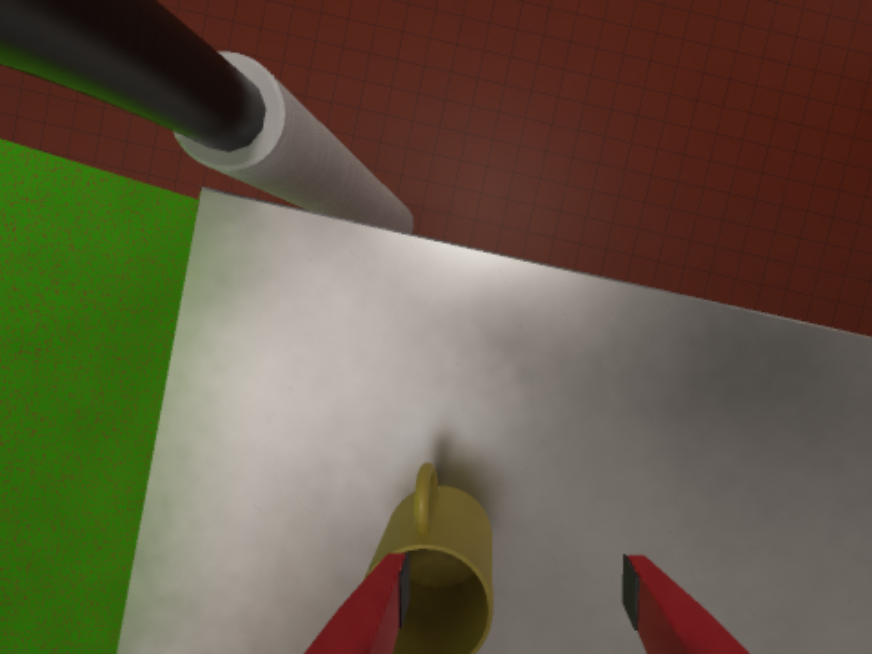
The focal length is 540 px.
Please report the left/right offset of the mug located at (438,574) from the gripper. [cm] left by 5 cm
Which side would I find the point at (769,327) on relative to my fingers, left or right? right
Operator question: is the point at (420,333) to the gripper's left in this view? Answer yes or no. yes
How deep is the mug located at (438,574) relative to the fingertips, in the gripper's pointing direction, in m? 0.29 m
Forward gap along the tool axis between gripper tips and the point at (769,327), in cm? 29 cm
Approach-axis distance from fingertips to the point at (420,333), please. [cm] 29 cm
